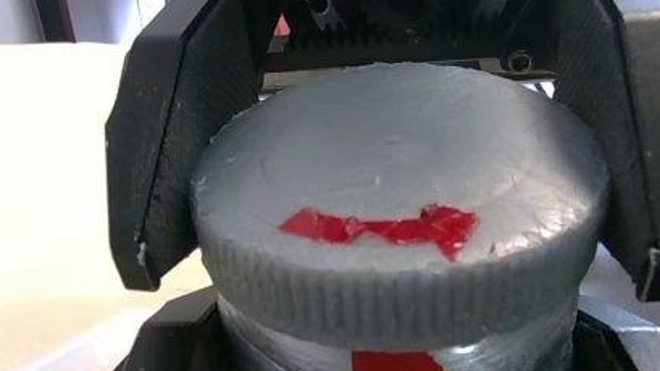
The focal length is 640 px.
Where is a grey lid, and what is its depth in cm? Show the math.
Location: (384, 141)
Endpoints: (194, 207), (604, 207)
Size in the image = 604 - 194 = 410 px
Actual size: about 4.2 cm
Distance from the camera = focal length * actual size / size in the image = 640 * 4.2 / 410 = 6.6 cm
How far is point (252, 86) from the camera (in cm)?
12.2
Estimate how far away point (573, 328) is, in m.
0.074
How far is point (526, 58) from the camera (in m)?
0.115
